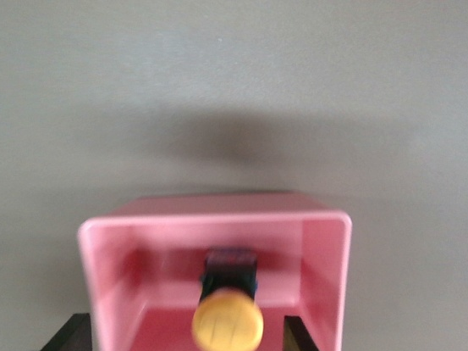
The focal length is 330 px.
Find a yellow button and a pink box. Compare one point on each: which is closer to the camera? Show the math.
Yellow button: at (228, 324), depth ≈ 17.8 cm
Pink box: at (143, 250), depth ≈ 25.5 cm
Comparison: 17.8 < 25.5
Closer: yellow button
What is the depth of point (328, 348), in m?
0.208
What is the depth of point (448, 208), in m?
0.242
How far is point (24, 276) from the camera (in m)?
0.266
